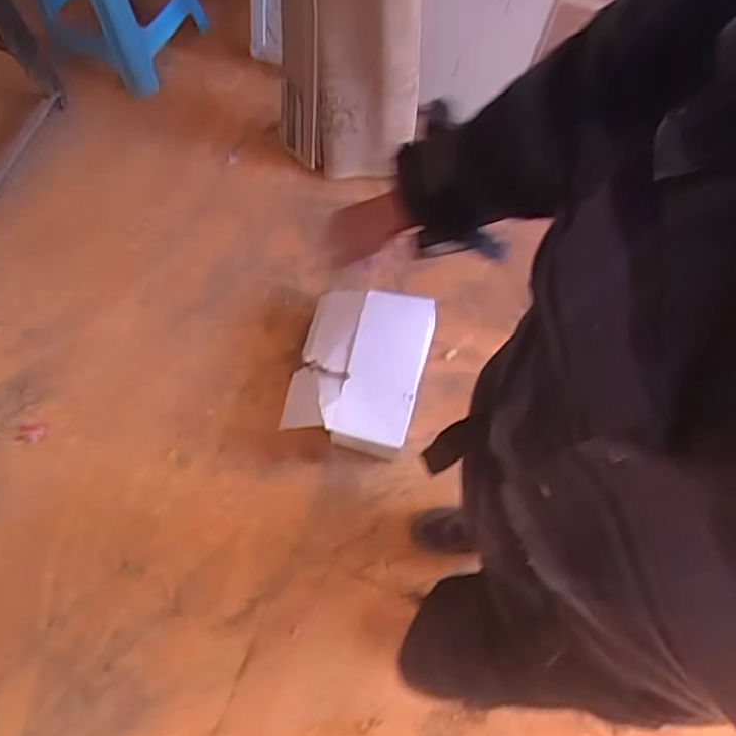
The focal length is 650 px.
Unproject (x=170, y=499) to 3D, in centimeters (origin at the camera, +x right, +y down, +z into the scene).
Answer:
(-44.9, 29.9, 146.1)

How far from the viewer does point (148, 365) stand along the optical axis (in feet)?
5.061

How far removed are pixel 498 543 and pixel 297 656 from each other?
92.7 centimetres

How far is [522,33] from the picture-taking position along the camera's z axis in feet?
5.591

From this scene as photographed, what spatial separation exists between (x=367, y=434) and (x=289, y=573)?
354 millimetres

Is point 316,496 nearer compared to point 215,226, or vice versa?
point 316,496

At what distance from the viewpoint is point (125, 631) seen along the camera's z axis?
1356mm

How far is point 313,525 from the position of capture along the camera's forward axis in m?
1.456

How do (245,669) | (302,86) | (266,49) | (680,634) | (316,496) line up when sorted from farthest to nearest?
1. (266,49)
2. (302,86)
3. (316,496)
4. (245,669)
5. (680,634)

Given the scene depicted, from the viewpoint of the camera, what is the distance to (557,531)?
39.3 centimetres

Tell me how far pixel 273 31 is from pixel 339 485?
1292 mm

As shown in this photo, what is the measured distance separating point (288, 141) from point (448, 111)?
17.30 inches

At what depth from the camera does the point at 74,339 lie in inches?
63.11

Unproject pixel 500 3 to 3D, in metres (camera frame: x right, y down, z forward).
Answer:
(0.330, -0.907, 1.614)

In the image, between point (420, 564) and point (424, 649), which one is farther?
point (420, 564)

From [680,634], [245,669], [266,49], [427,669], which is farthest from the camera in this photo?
[266,49]

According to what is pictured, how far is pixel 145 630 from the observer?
1360mm

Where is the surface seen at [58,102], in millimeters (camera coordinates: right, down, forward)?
(-862, -740, 1787)

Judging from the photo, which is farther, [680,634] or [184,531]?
[184,531]

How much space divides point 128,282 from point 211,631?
893 millimetres

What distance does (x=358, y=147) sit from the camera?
5.683 ft

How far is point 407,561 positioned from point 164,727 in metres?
0.594

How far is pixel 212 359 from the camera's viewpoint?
156.6cm
